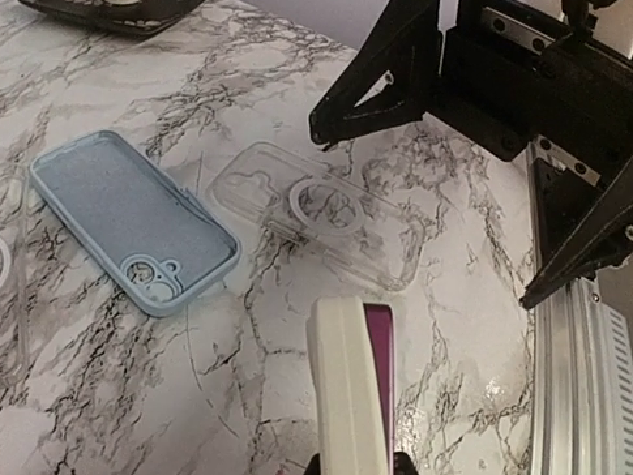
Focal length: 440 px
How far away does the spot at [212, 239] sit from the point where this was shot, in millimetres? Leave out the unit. 272
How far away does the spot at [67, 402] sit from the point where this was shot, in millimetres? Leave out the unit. 182
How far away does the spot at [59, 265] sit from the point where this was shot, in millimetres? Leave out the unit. 228
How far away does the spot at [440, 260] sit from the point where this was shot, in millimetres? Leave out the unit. 330
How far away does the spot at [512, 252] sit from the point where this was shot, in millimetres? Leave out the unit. 368
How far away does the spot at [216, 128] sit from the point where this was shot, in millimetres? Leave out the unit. 352
